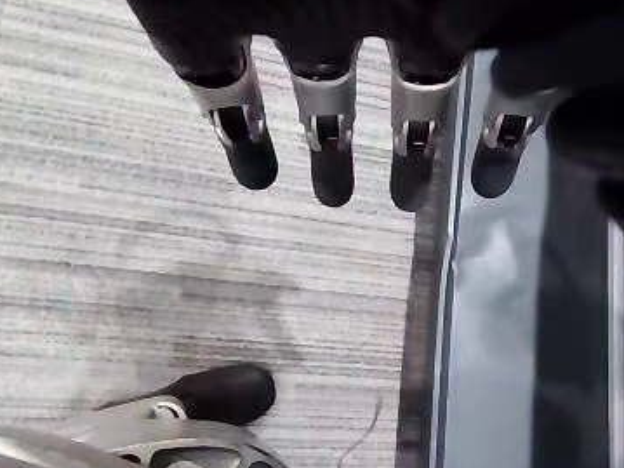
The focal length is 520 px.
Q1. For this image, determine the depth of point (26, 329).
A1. 56.9 cm

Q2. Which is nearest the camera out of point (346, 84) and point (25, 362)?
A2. point (346, 84)

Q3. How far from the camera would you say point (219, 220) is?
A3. 62.0 cm

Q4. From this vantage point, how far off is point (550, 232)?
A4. 52.7 cm

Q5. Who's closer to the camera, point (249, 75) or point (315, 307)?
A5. point (249, 75)

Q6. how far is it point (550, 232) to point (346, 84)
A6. 45.7 cm

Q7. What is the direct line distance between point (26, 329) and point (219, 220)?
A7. 21.9 cm

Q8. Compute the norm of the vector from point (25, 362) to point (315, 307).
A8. 29.5 cm

